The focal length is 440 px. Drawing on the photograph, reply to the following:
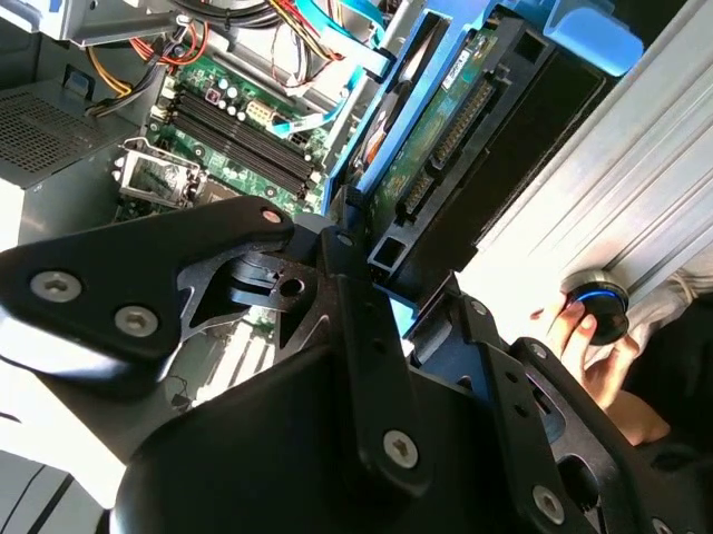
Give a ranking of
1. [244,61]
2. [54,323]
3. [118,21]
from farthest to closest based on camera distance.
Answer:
[244,61]
[118,21]
[54,323]

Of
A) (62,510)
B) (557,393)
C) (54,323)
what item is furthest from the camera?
(62,510)

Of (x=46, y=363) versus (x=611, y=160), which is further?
(x=611, y=160)

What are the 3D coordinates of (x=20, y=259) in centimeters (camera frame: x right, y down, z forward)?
(-5.1, -0.1, 6.7)

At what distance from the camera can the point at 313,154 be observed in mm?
396

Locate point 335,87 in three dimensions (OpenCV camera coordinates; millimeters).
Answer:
(-17, -152, 376)

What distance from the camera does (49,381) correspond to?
6.4 cm

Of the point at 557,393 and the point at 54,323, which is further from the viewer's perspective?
the point at 557,393

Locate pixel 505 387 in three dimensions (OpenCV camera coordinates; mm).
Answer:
(31, 26, 91)

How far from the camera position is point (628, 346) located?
44.4 centimetres

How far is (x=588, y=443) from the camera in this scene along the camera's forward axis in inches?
3.76

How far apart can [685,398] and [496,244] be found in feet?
1.33

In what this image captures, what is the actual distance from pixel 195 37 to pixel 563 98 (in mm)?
329

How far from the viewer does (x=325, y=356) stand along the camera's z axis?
84 millimetres

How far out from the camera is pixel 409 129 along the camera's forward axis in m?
0.14

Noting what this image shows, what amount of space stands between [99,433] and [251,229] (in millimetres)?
53

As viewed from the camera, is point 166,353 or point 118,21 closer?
point 166,353

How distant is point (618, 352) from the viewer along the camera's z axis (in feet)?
1.47

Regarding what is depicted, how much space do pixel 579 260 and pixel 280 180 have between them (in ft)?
1.02

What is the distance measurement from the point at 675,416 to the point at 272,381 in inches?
28.45

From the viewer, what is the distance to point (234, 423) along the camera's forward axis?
2.51 inches

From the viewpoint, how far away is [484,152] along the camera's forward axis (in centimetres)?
11.0

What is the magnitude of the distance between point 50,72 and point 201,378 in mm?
310
